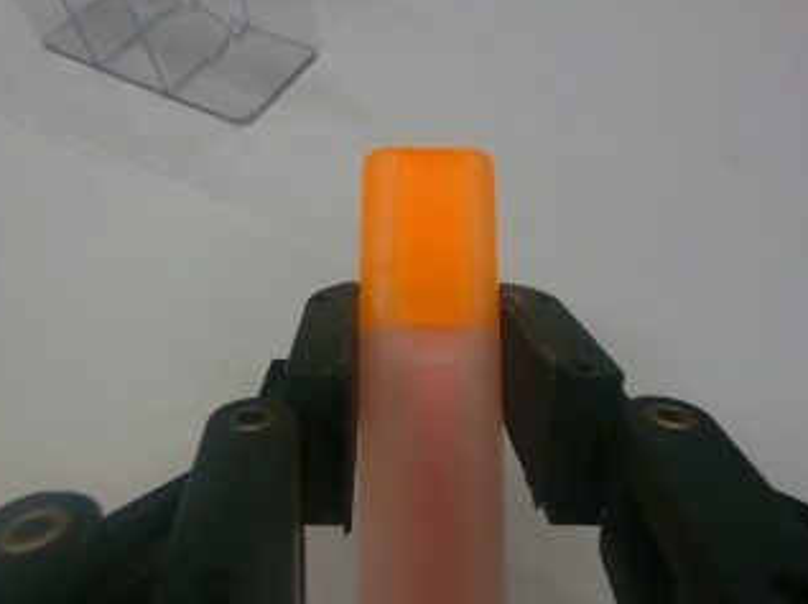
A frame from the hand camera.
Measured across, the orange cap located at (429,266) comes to 2.4 centimeters.
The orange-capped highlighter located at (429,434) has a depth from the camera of 8.8 centimeters.
